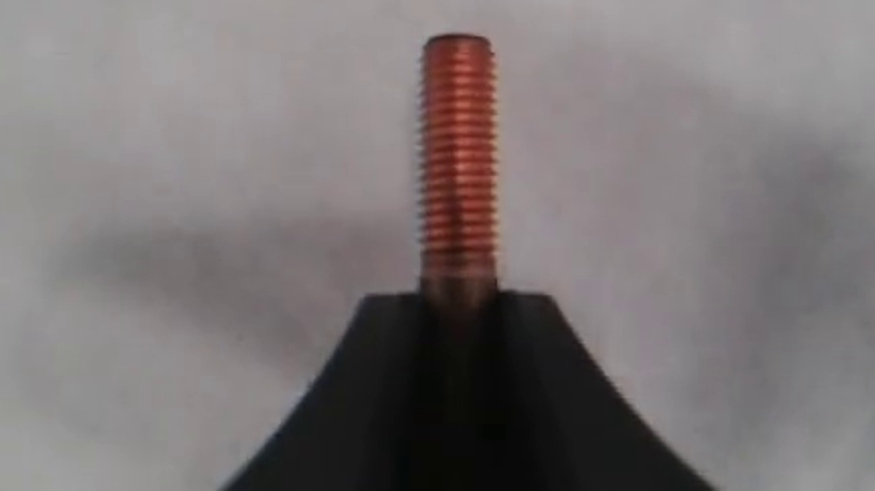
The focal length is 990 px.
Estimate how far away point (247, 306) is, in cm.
15.2
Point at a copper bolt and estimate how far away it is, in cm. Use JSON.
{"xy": [459, 156], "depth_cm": 11.0}
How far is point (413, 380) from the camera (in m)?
0.103
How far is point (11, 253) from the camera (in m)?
0.158
